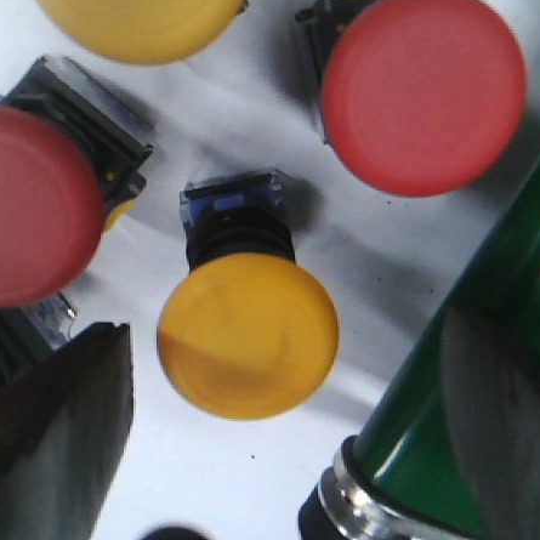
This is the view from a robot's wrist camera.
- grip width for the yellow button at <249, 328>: 38 millimeters
